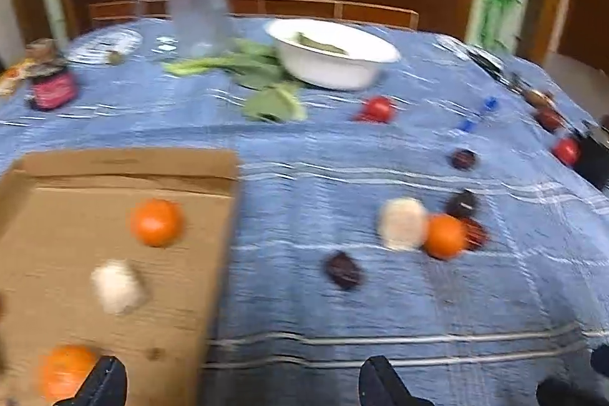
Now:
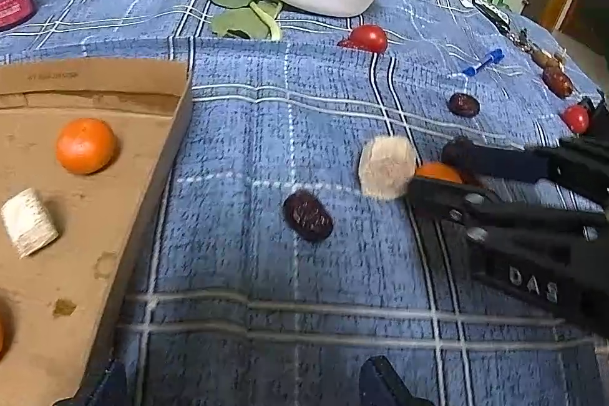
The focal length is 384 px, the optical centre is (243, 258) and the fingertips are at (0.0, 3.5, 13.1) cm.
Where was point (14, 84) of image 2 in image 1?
[80, 167]
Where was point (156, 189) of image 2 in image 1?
[221, 257]
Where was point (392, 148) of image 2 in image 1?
[406, 207]
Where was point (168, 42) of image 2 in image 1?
[212, 128]
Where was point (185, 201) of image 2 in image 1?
[243, 265]
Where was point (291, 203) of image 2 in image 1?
[329, 261]
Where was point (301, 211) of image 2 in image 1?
[338, 267]
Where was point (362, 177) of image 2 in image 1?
[384, 234]
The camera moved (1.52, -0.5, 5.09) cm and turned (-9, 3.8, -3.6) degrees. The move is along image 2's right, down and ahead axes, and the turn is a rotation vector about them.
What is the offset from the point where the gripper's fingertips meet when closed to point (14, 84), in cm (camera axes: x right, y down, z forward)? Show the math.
Match in image 1: (80, 167)
Lens distortion: too large to triangulate
Estimated depth ≈ 21.7 cm
Right of the camera ≈ -16.3 cm
Down from the camera ≈ -12.4 cm
From the fingertips = (right, down, depth) - fingertips = (-16.3, -12.4, 21.7) - (0.0, 3.5, 13.1) = (-16.3, -15.9, 8.6) cm
Is that point where the fingertips would close? no
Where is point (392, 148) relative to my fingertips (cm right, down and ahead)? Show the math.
Match in image 1: (406, 207)
Lens distortion: too large to triangulate
Estimated depth ≈ 18.8 cm
Right of the camera ≈ 7.9 cm
Down from the camera ≈ -5.9 cm
From the fingertips = (right, down, depth) - fingertips = (7.9, -5.9, 18.8) - (0.0, 3.5, 13.1) = (7.9, -9.4, 5.7) cm
Is that point where the fingertips would close? no
